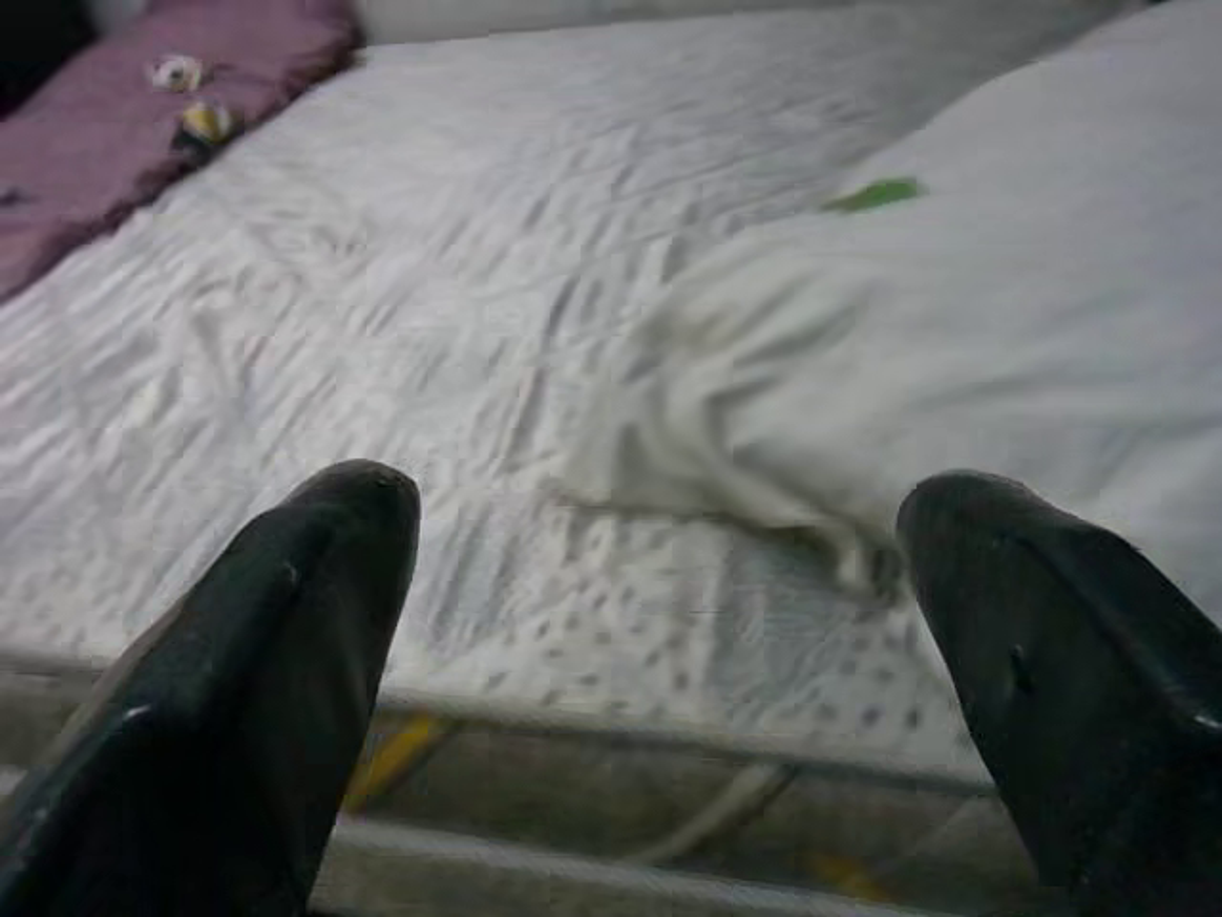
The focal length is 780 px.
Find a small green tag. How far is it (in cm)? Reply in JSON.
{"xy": [884, 191], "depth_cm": 36.7}
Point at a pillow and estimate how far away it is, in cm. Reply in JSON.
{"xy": [1012, 319], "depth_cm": 28.6}
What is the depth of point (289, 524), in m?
0.075
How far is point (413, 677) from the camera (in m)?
0.354
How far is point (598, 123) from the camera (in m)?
0.938
